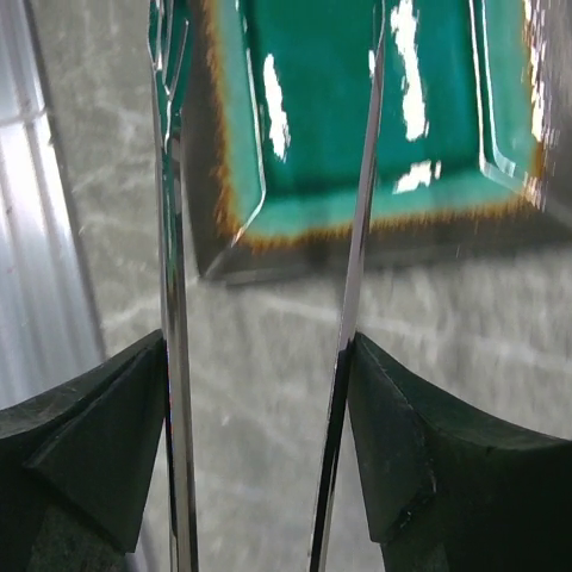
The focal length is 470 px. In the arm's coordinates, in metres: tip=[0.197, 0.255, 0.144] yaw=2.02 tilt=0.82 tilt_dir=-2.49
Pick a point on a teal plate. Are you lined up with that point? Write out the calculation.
Teal plate: at (487, 137)
Spot straight below the gripper: (315, 296)
Offset right in the picture ~ 0.090 m
Offset up in the picture ~ 0.086 m
Picture right, in the arm's axes = (cos(yaw), sin(yaw)) = (cos(2.02), sin(2.02)) = (-0.434, 0.901)
Picture up, in the arm's axes = (-sin(yaw), cos(yaw)) = (-0.901, -0.434)
Move = offset right * picture right + offset up * picture up = 0.090 * (-0.434, 0.901) + 0.086 * (-0.901, -0.434) = (-0.117, 0.044) m
Target = tip + move = (0.197, 0.255) + (-0.117, 0.044) = (0.080, 0.299) m
Distance to move = sqrt((-0.117)**2 + 0.044**2) = 0.125 m
Lined up (within 0.02 m)? 0.125 >= 0.02, so no
